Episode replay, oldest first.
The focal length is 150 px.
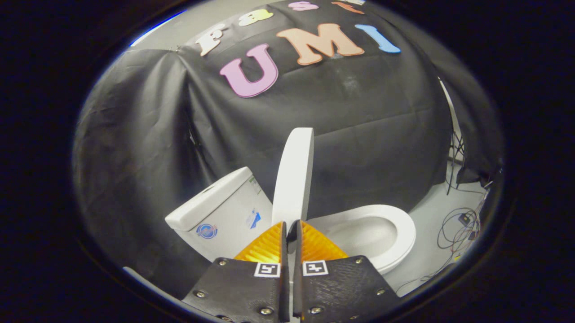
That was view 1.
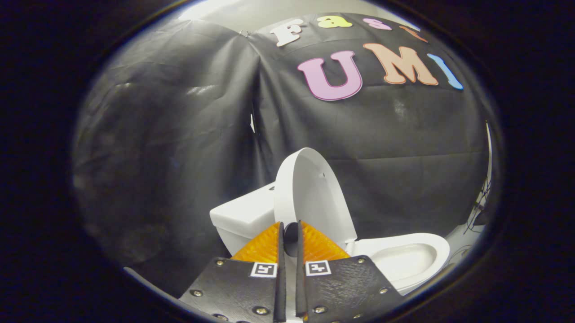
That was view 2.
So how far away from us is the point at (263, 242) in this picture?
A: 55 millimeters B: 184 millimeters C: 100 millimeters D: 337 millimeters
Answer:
C
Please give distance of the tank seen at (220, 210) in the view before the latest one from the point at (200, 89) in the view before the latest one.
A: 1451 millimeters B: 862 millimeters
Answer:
B
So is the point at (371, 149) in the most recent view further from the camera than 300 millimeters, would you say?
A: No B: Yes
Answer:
B
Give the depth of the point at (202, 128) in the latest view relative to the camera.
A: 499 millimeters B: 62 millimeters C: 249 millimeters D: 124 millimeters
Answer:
A
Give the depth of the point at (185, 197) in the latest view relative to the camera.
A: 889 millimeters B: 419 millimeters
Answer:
B
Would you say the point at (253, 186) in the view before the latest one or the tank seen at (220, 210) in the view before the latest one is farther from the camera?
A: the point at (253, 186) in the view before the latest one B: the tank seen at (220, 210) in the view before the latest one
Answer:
A
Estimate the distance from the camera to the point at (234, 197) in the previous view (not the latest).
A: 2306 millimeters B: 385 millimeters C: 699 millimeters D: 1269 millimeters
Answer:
B
